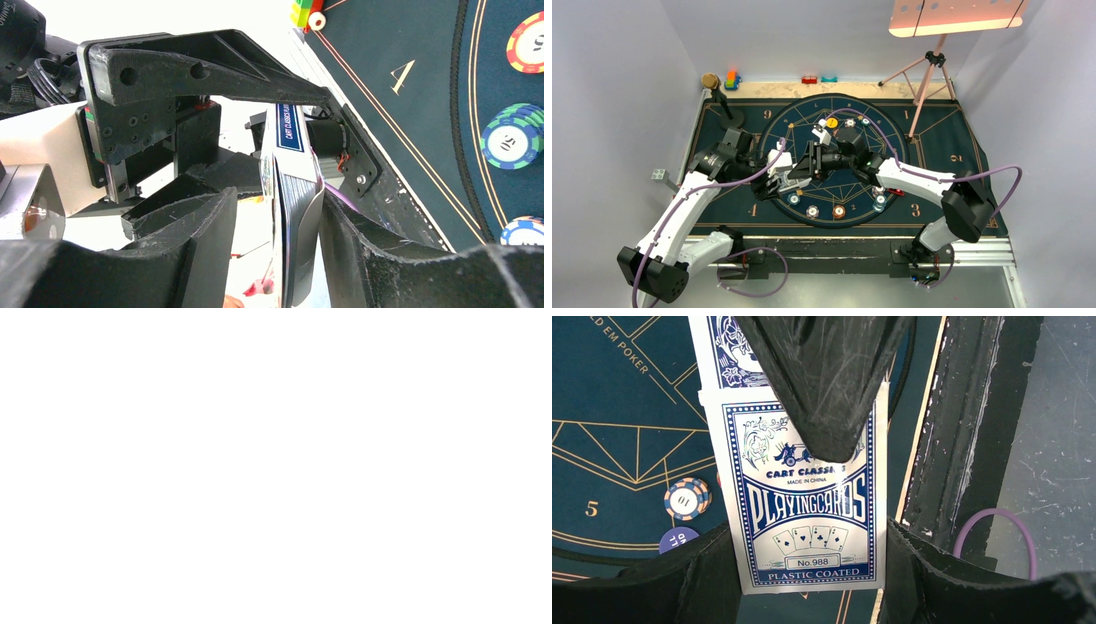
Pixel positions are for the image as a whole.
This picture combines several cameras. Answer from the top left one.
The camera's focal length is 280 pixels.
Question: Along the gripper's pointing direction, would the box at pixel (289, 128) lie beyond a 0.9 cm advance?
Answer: Yes

